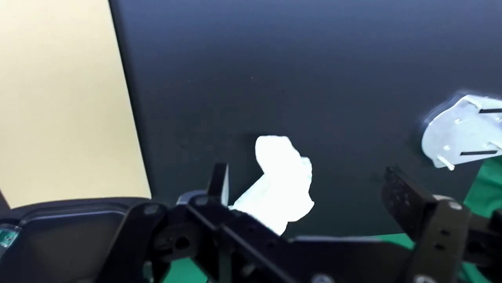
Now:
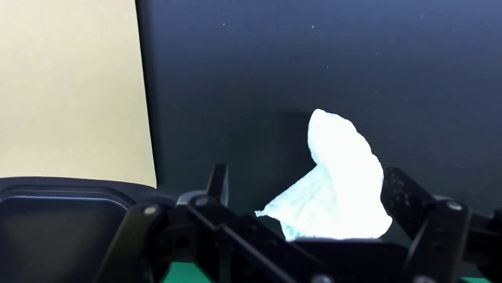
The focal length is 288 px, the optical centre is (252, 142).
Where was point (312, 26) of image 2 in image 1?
[253, 78]
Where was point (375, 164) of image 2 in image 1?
[306, 168]
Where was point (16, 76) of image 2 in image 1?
[36, 128]
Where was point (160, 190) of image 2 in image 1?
[154, 199]
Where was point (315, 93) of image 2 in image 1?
[262, 120]
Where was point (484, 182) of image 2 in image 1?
[389, 168]
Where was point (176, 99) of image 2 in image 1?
[161, 134]
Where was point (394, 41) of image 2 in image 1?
[311, 82]
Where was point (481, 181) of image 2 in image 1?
[386, 168]
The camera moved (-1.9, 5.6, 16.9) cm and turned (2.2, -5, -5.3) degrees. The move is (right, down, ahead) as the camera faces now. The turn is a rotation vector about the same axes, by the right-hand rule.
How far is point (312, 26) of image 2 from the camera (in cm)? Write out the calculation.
Match in image 1: (253, 78)
Lens distortion: small
Corrected for the turn = (253, 78) rotated by (-2.2, 5, 5.3) degrees = (283, 91)
Disparity in y = 91 - 26 = 65 px
Pixels from centre = 91 - 142 = -51 px
Depth = (focal length · move down - pixels from centre · move ahead) / disparity = (288 · 5.6 - (-51) · 16.9) / 65 = (1612.8 - (-861.9)) / 65 = 2474.7 / 65 = 38.1 cm
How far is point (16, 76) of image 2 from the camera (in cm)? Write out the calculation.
Match in image 1: (36, 128)
Lens distortion: small
Corrected for the turn = (36, 128) rotated by (-2.2, 5, 5.3) degrees = (75, 122)
Disparity in x = 75 - 16 = 59 px
Pixels from centre = 75 - 252 = -177 px
Depth = (focal length · move right - pixels from centre · move ahead) / disparity = (288 · (-1.9) - (-177) · 16.9) / 59 = (-547.2 - (-2991.3)) / 59 = 2444.1 / 59 = 41.4 cm
